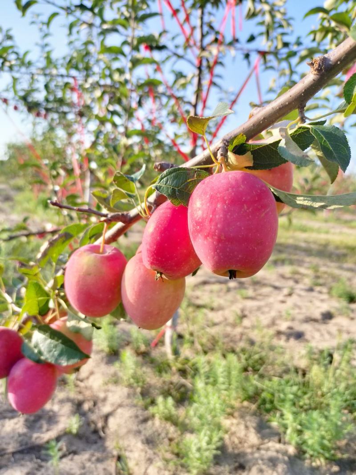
longest side of the cluster of apples seen at <182, 248> - 13 cm.
longest side of the brown branch seen at <97, 213> - 6 cm.
the brown branch seen at <97, 213> depth value - 28 cm.
gripper opening for the apple seen at <232, 223> - 5 cm.
